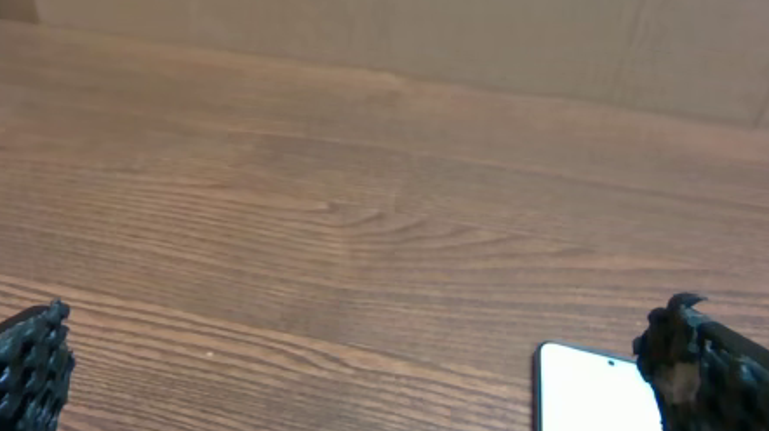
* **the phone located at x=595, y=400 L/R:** right
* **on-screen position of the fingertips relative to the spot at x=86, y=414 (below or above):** above
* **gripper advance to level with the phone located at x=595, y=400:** 12.4 cm
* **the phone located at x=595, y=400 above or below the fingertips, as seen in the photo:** below
